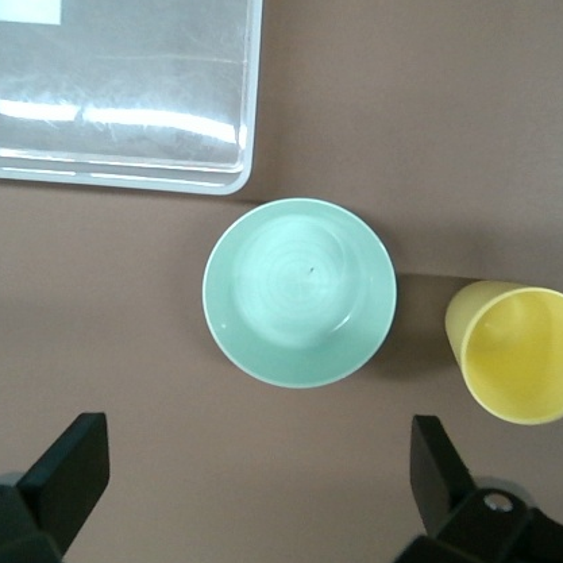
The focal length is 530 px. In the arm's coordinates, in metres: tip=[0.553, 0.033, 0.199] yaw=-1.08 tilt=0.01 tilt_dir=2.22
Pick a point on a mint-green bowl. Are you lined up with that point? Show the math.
Mint-green bowl: at (301, 276)
Going straight down, the gripper lands at: (280, 311)
Offset right in the picture ≈ 0.015 m
Offset up in the picture ≈ 0.025 m
Picture right, in the arm's axes = (cos(yaw), sin(yaw)) = (cos(-1.08), sin(-1.08)) = (0.471, -0.882)
Picture up, in the arm's axes = (-sin(yaw), cos(yaw)) = (0.882, 0.471)
Move = offset right × picture right + offset up × picture up = 0.015 × (0.471, -0.882) + 0.025 × (0.882, 0.471) = (0.029, -0.001) m
Target = tip + move = (0.553, 0.033) + (0.029, -0.001) = (0.582, 0.032) m
Distance to move = √(0.029² + (-0.001)²) = 0.029 m
Lined up (within 0.02 m)? 0.029 ≥ 0.02, so no
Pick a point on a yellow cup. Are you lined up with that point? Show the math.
Yellow cup: at (525, 343)
Going straight down, the gripper lands at: (280, 311)
Offset right in the picture ≈ 0.166 m
Offset up in the picture ≈ -0.022 m
Picture right, in the arm's axes = (cos(yaw), sin(yaw)) = (cos(-1.08), sin(-1.08)) = (0.471, -0.882)
Picture up, in the arm's axes = (-sin(yaw), cos(yaw)) = (0.882, 0.471)
Move = offset right × picture right + offset up × picture up = 0.166 × (0.471, -0.882) + (-0.022) × (0.882, 0.471) = (0.059, -0.157) m
Target = tip + move = (0.553, 0.033) + (0.059, -0.157) = (0.612, -0.124) m
Distance to move = √(0.059² + (-0.157)²) = 0.168 m
Lined up (within 0.02 m)? 0.168 ≥ 0.02, so no
